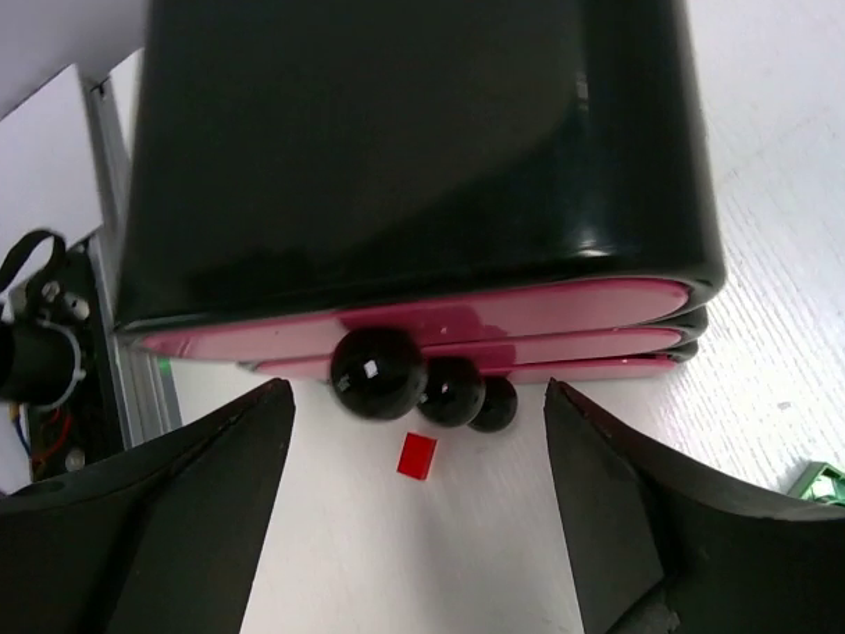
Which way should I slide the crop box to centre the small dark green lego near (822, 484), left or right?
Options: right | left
right
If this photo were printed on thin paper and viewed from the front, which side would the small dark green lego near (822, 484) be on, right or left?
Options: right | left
right
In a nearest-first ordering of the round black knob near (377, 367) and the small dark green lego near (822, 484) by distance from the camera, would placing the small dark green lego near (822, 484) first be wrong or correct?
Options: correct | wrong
wrong
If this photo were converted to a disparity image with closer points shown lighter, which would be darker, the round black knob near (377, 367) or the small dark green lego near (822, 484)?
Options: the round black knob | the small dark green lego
the small dark green lego
